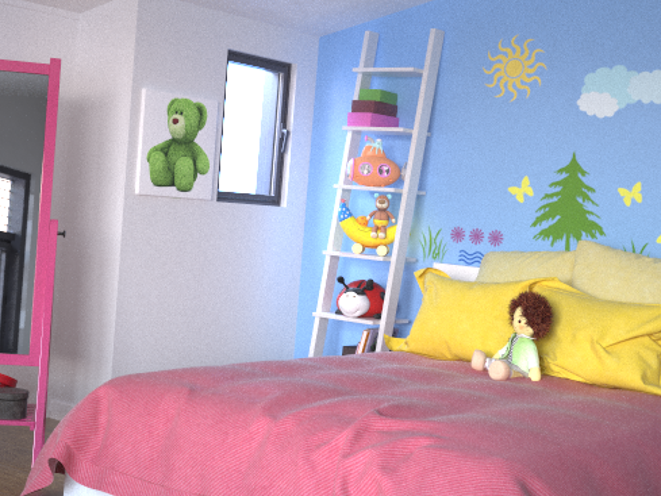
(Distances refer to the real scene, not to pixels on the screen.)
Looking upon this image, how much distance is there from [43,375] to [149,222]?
101 centimetres

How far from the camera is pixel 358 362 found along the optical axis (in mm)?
4315

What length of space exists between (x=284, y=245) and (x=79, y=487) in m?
2.31

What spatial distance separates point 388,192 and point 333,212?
0.37 metres

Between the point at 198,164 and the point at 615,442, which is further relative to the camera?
the point at 198,164

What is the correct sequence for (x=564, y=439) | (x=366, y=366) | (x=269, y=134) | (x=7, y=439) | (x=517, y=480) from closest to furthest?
1. (x=517, y=480)
2. (x=564, y=439)
3. (x=366, y=366)
4. (x=7, y=439)
5. (x=269, y=134)

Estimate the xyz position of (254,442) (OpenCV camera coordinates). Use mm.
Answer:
(-210, 540, 3307)

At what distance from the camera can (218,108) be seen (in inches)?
211

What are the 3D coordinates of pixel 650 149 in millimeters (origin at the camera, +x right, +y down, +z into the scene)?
(1288, -396, 4851)

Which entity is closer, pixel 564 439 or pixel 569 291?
pixel 564 439

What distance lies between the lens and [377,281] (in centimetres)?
565

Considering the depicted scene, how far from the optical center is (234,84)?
5.53 m

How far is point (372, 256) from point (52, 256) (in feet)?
4.97

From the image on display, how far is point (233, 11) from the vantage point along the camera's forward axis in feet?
17.5

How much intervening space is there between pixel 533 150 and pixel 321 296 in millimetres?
1166

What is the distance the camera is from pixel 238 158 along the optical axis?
559 cm

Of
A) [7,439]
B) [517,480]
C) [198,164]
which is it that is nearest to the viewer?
[517,480]

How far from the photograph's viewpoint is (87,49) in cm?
512

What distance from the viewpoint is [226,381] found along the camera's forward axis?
3.71 meters

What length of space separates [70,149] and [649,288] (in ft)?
8.14

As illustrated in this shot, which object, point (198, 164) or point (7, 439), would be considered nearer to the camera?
point (7, 439)

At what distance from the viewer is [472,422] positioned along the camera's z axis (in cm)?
324

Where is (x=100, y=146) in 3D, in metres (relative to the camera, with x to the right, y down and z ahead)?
(-0.97, -0.43, 5.06)
